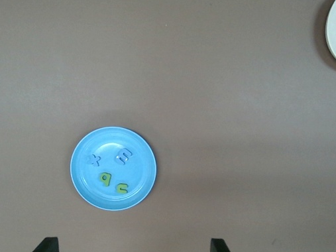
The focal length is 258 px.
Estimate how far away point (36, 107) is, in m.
0.594
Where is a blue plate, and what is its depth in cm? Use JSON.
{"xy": [138, 163], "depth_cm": 61.7}
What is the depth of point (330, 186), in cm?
65.1
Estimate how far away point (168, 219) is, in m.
0.647
